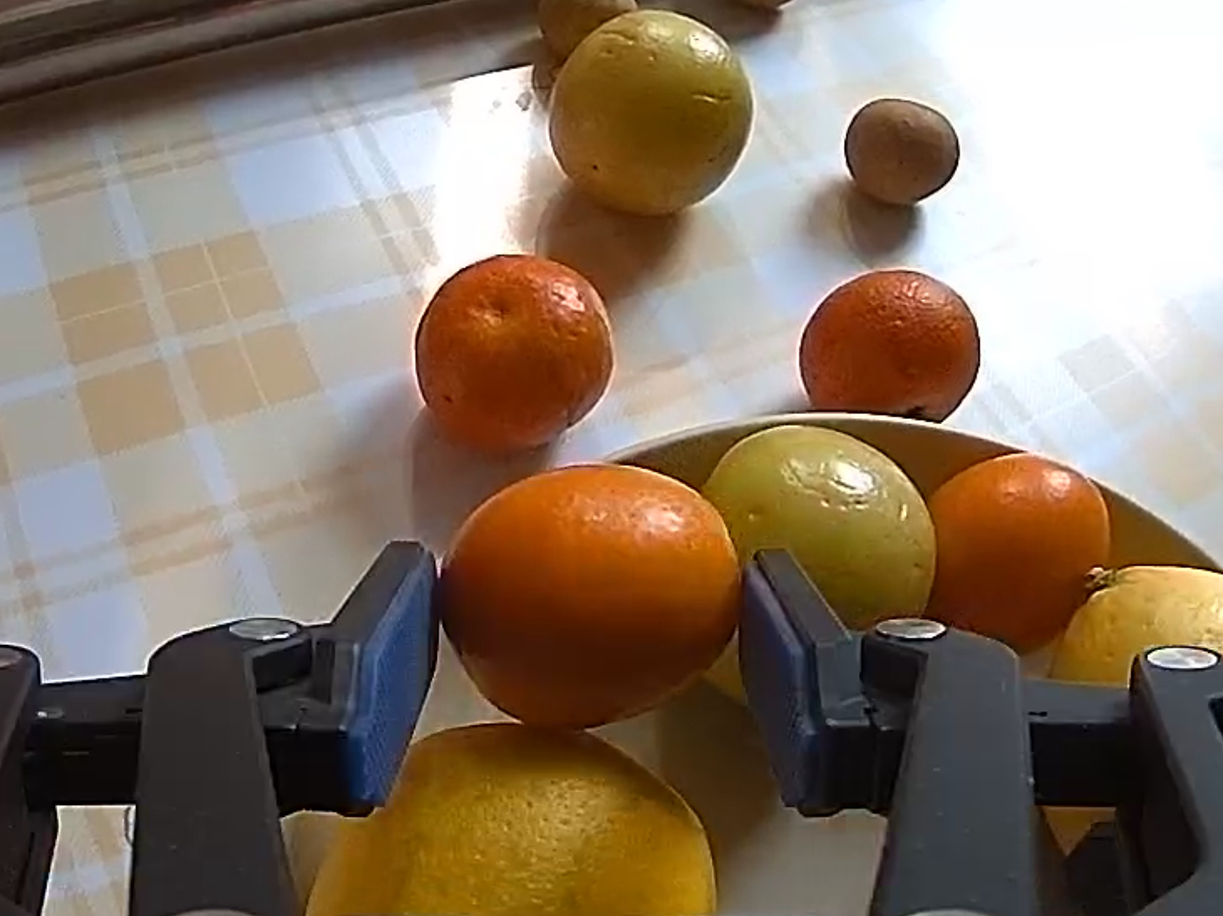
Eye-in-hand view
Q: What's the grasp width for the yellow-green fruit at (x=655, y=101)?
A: Around 45 millimetres, I'd say.
